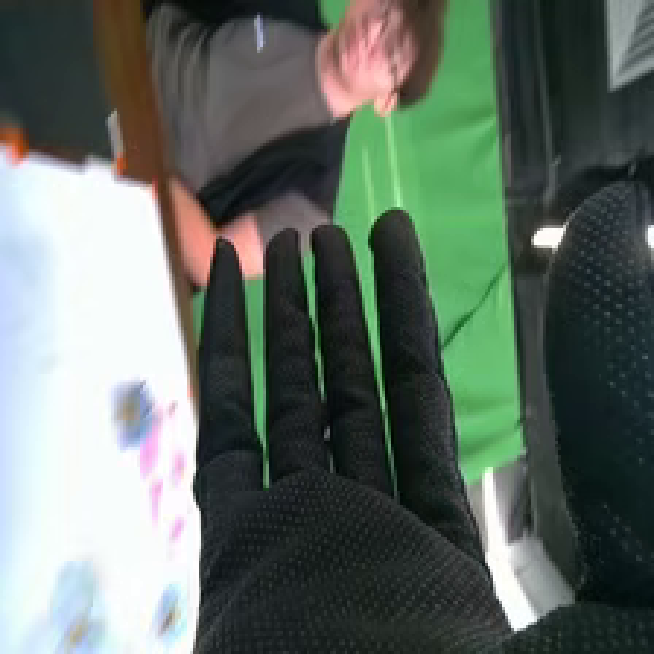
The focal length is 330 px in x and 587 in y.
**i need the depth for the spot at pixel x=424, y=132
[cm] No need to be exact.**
Roughly 137 centimetres from the viewpoint.

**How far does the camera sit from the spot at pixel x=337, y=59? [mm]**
It's 801 millimetres away.

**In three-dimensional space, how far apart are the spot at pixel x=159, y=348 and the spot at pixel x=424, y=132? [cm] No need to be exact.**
roughly 125 centimetres

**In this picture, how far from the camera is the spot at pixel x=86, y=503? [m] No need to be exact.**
0.24 metres, roughly.

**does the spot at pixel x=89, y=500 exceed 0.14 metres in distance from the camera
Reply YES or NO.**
YES

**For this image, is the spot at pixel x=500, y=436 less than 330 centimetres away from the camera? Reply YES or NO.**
YES

